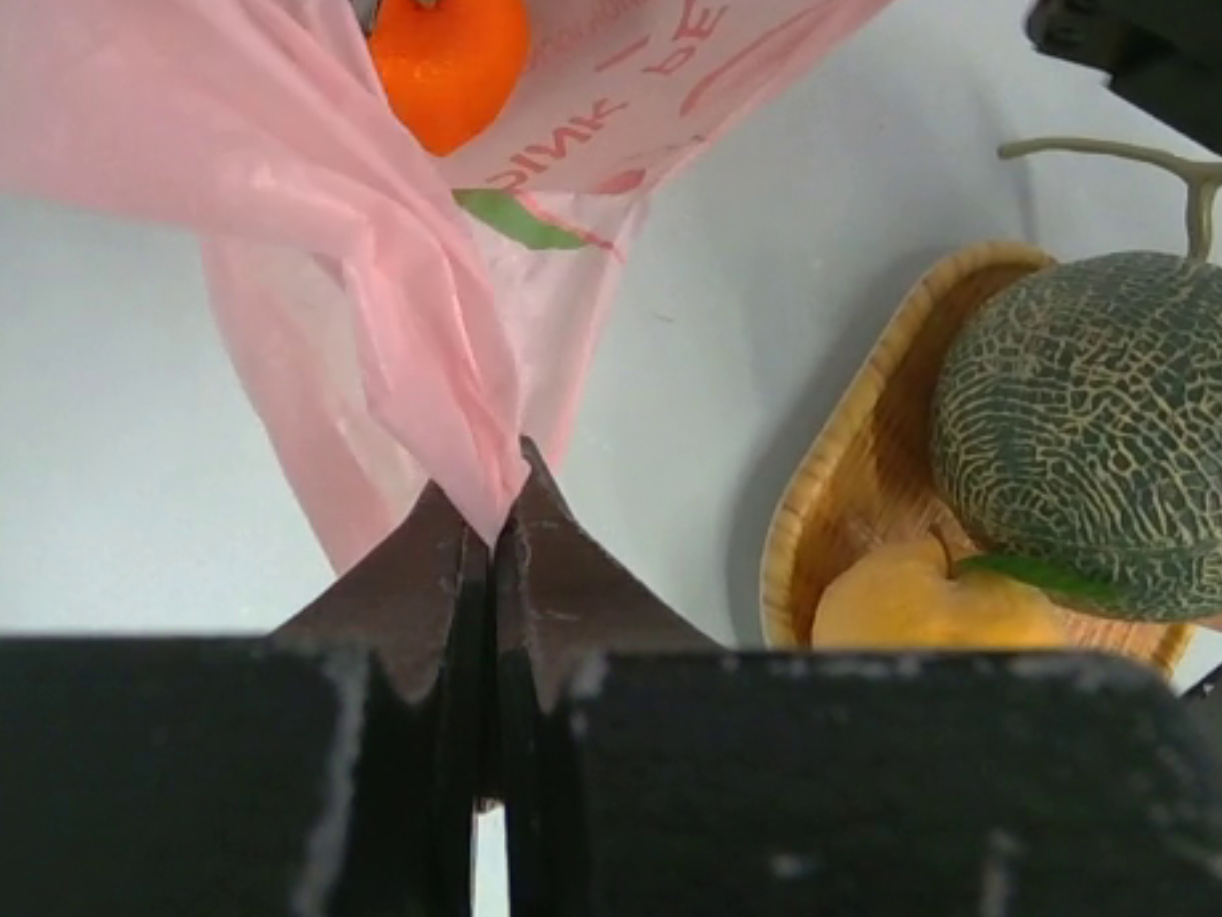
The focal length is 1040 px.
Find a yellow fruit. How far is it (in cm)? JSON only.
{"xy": [899, 599], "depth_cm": 31.2}
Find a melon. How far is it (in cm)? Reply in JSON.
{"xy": [1140, 407], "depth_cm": 28.7}
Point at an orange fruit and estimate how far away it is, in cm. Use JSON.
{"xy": [431, 62], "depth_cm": 30.0}
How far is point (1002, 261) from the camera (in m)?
0.387
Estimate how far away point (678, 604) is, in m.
0.359
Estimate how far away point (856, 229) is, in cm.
38.8
